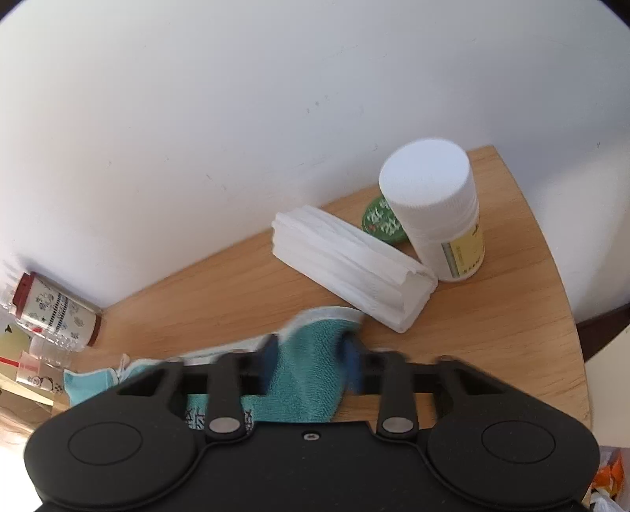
viewer distance to the green lid at <380, 219>	22.2 centimeters.
the white bottle at <437, 205> camera depth	12.0 centimeters.
depth reading for the spot at <517, 64>	14.0 centimeters.
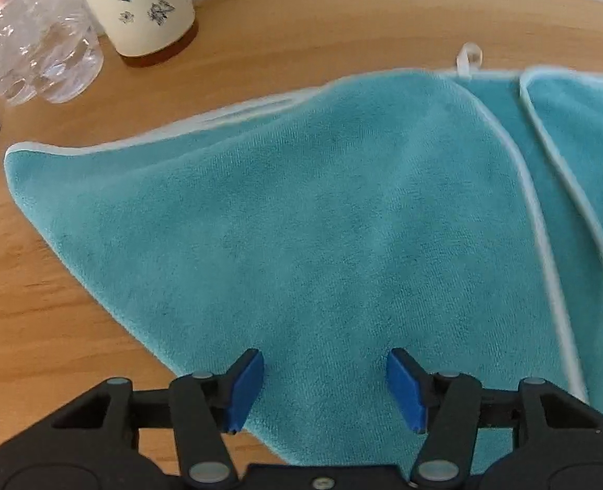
viewer distance to the teal towel at <326, 228>	19.4 centimeters.
the round wooden table at <12, 322> camera depth	19.5 centimeters.
depth reading for the spot at <395, 445>	15.4 centimeters.
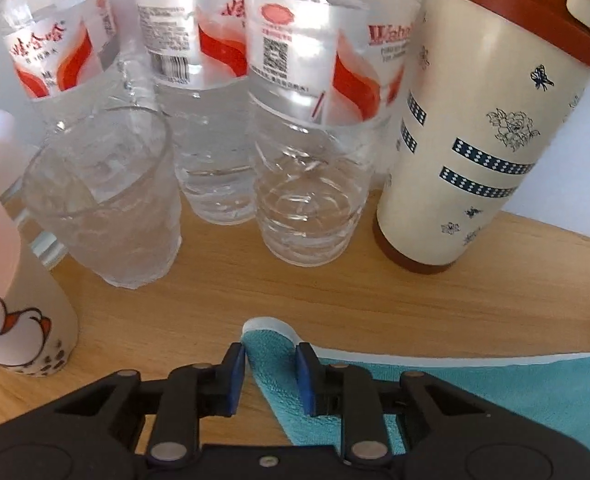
viewer distance to the cream tumbler at <482, 136>	14.1 centimeters.
the spot at <200, 313> camera depth	21.9 centimeters.
depth reading for the teal towel at <514, 393>	19.1 centimeters.
